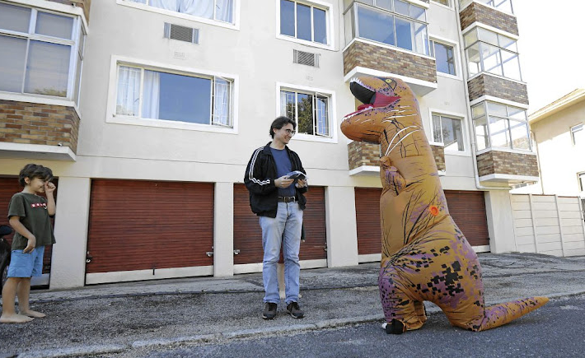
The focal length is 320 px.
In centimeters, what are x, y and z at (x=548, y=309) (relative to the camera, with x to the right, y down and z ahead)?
(279, 142, 353)

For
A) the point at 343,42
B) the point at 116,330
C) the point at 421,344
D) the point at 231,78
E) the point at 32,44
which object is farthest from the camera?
the point at 343,42

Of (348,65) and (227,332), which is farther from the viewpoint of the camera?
(348,65)

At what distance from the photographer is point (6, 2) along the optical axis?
19.1 feet

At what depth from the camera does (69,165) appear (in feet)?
20.5

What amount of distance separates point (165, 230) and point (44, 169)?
3745 millimetres

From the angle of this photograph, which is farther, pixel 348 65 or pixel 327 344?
pixel 348 65

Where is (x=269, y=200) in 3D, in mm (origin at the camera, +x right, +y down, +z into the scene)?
(-226, 213, 3168)

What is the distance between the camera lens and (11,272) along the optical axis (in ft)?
9.92

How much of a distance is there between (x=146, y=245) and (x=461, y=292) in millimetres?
6153

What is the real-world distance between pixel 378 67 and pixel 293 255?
7.22 metres

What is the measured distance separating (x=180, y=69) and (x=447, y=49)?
9.43 meters

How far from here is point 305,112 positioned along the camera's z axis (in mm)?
8660

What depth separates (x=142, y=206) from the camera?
6799 mm

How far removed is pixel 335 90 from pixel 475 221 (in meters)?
6.55

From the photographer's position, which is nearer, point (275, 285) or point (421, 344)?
point (421, 344)

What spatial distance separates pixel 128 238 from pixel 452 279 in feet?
20.6

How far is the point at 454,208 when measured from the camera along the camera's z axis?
34.3 feet

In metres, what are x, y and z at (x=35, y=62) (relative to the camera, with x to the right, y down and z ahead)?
(-4.79, -2.17, 5.90)

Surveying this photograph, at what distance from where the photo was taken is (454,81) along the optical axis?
1116 cm

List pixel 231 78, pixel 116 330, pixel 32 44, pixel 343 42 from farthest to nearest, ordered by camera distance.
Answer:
pixel 343 42 → pixel 231 78 → pixel 32 44 → pixel 116 330

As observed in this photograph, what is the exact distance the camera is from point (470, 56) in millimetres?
11652

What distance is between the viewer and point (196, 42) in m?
7.70
